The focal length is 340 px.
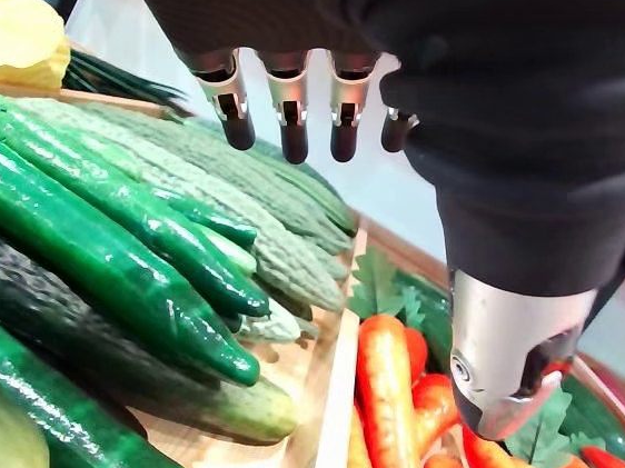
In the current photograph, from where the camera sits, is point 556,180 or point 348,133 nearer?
point 556,180

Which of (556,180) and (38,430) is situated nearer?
(556,180)

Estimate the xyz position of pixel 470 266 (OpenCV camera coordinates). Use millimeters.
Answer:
(34, 7, 71)

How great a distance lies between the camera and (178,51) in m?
0.10

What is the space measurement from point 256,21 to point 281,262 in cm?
19.4

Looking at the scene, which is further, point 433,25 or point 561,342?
point 561,342

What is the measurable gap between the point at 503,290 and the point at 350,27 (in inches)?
2.41

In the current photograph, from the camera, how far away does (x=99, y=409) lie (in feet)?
0.40

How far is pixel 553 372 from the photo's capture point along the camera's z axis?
0.08 meters

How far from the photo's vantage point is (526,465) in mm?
239

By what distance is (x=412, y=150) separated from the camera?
66 millimetres

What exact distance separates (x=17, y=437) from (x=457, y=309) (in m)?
0.11

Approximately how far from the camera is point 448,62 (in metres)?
0.05

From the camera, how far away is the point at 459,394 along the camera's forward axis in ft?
0.30

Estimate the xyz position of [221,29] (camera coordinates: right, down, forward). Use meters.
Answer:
(-0.020, -0.046, 0.078)

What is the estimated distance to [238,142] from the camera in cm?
17.1

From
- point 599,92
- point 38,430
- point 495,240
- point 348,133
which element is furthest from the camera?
point 348,133

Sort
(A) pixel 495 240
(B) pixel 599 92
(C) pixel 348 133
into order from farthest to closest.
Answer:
(C) pixel 348 133 → (A) pixel 495 240 → (B) pixel 599 92

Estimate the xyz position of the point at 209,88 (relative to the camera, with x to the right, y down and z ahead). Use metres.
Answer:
(-0.040, -0.057, 0.135)

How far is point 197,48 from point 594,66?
8.2 centimetres

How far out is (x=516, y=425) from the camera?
9.1 centimetres

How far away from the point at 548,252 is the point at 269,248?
8.16 inches

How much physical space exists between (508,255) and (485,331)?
2.3cm
